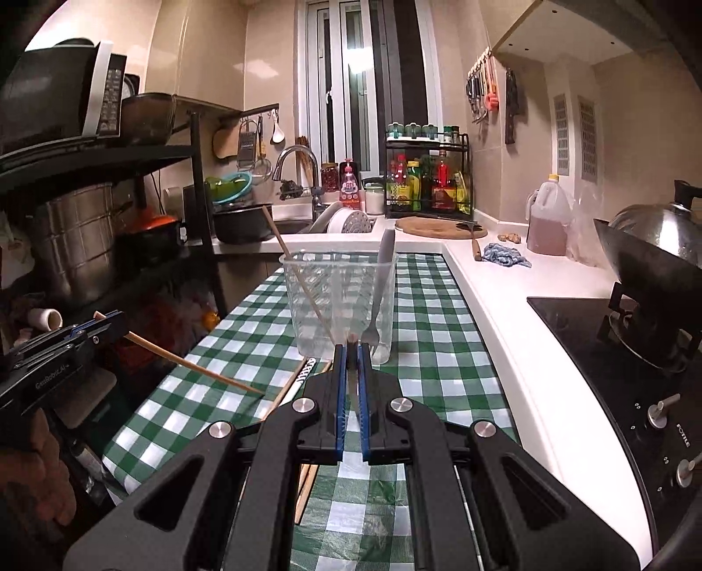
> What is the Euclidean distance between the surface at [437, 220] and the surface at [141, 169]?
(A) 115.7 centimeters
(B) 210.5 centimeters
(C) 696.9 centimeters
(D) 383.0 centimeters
A
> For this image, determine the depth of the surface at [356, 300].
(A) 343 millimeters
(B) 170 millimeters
A
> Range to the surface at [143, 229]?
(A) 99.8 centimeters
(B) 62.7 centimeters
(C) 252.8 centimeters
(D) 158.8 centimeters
B
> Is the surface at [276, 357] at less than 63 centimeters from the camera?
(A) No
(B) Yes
B
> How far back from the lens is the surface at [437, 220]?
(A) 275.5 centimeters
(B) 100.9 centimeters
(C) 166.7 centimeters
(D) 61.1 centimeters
B
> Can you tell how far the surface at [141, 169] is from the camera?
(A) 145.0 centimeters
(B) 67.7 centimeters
B
